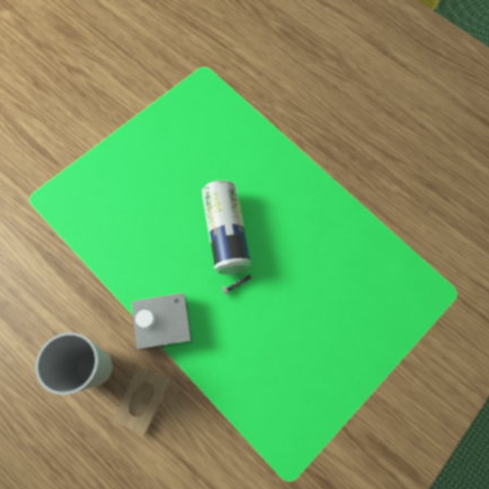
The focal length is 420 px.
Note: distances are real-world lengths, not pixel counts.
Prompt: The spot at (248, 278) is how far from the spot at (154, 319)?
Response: approx. 14.7 cm

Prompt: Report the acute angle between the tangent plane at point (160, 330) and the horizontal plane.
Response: approx. 0 deg

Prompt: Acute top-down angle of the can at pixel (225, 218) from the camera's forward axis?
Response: approx. 14 deg

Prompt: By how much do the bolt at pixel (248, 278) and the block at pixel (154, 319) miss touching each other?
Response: approx. 5.3 cm

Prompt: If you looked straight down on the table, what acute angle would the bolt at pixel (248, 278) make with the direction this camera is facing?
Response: approx. 55 deg

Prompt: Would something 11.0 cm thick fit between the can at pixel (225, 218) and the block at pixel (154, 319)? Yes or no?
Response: no

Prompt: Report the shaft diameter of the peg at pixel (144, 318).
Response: approx. 2.3 cm

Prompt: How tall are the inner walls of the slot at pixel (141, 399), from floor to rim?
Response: approx. 0.8 cm

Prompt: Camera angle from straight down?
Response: approx. 20 deg

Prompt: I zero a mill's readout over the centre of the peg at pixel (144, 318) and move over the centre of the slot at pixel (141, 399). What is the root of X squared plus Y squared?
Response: approx. 10.4 cm

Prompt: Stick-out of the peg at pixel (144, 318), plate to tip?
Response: approx. 1.5 cm

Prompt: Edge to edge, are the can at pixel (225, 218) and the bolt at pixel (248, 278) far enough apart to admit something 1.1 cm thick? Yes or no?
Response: no

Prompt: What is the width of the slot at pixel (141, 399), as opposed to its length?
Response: approx. 2.4 cm

